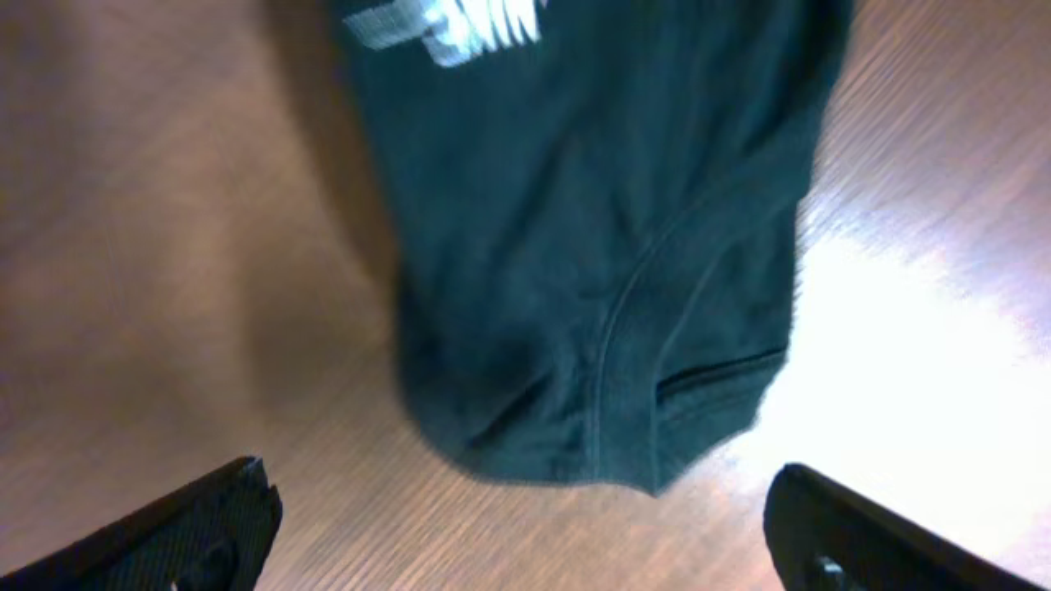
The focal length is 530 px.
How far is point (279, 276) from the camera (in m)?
0.14
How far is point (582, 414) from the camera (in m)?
0.16
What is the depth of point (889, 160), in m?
0.16
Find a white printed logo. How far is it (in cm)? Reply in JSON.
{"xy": [444, 25], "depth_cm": 14.0}
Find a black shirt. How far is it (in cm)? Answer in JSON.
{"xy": [593, 247], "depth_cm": 15.4}
